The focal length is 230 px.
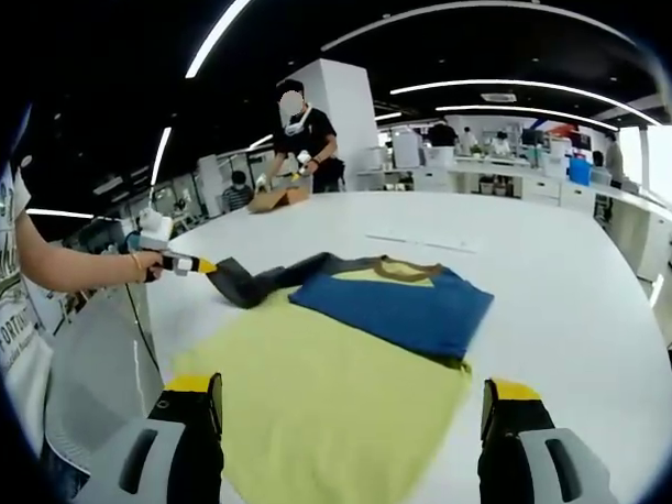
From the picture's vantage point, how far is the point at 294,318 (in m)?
0.35

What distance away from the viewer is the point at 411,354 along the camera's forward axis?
240mm

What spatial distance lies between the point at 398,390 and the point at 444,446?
8.0 centimetres

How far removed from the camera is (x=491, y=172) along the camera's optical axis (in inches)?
73.01

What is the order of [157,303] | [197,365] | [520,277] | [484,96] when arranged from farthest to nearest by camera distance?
1. [484,96]
2. [157,303]
3. [520,277]
4. [197,365]

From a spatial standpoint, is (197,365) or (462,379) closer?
(462,379)

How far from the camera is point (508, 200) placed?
76.6cm

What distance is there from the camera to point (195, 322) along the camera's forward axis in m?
0.38

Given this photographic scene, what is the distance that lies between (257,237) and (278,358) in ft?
2.13

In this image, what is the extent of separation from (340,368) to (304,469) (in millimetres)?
127

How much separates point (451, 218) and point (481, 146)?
5.18m

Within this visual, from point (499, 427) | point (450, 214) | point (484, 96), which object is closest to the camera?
point (499, 427)

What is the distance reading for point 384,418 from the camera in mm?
173

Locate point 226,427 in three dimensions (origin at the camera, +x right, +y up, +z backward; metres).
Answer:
(-0.124, -0.186, -0.179)

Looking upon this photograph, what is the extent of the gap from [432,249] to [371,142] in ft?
9.95

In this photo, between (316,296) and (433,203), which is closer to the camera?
(316,296)

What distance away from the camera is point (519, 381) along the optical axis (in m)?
0.16

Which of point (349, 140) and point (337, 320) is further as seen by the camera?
point (349, 140)

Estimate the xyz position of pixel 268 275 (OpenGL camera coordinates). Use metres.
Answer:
(-0.135, -0.046, -0.453)

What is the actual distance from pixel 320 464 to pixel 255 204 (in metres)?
1.46

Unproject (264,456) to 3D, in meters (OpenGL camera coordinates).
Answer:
(-0.072, -0.188, -0.148)

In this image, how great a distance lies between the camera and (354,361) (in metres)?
0.25

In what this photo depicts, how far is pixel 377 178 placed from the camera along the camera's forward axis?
2.94 metres
